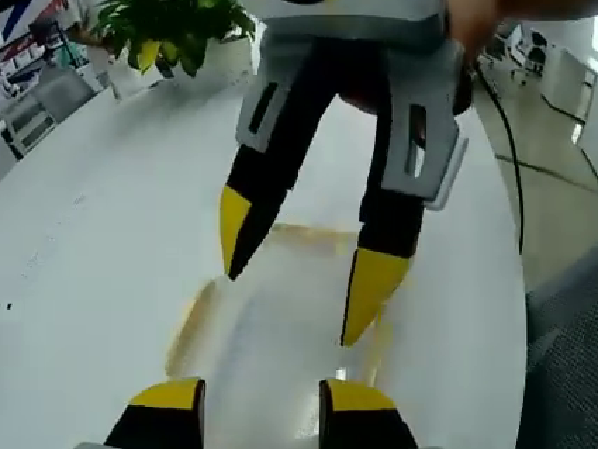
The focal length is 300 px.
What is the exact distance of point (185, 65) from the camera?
0.48 metres

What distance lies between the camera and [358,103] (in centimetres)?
14.9

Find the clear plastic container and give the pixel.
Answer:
[272, 341]

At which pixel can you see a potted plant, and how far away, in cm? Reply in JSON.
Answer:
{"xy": [170, 16], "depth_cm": 41.9}

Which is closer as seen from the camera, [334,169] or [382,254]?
[382,254]

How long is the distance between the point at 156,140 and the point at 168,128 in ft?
0.13

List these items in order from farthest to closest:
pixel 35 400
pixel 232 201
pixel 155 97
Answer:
pixel 155 97 → pixel 35 400 → pixel 232 201

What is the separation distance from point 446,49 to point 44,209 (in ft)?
2.00

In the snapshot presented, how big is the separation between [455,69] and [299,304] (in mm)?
209

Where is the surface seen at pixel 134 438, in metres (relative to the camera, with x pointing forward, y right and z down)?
(0.055, -0.042, 0.056)

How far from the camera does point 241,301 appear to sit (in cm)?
25.2

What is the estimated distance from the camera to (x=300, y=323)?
0.23 m

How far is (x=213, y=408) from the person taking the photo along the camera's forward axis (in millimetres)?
189

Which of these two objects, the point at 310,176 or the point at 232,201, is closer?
the point at 232,201

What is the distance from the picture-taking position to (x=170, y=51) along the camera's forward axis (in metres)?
0.45

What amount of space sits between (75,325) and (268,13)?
1.085 ft

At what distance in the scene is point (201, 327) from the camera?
0.24m

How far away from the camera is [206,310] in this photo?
246 mm

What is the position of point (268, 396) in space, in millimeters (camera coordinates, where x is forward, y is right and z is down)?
(195, -20, 127)

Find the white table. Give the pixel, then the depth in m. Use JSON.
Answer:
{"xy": [58, 275], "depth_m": 0.291}
